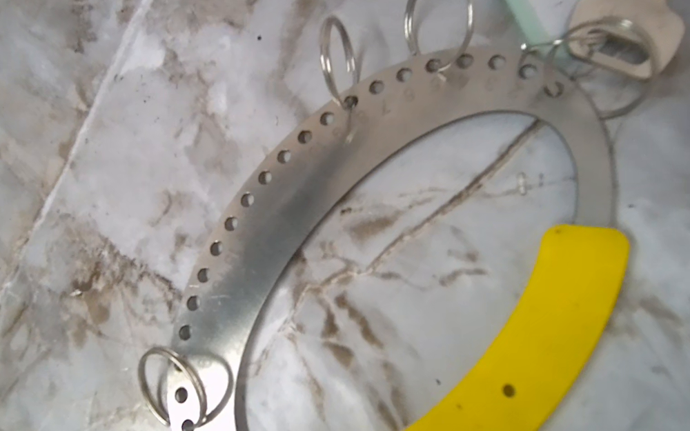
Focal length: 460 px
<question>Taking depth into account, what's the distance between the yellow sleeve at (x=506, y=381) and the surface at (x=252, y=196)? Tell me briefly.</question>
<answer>Best guess: 3.2 inches.</answer>
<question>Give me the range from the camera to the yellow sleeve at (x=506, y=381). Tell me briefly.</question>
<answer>Around 4.3 inches.</answer>
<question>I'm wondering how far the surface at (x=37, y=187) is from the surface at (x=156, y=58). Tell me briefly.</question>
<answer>Close to 2.4 inches.</answer>
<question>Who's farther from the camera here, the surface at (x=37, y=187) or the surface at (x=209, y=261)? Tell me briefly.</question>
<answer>The more distant is the surface at (x=37, y=187).</answer>
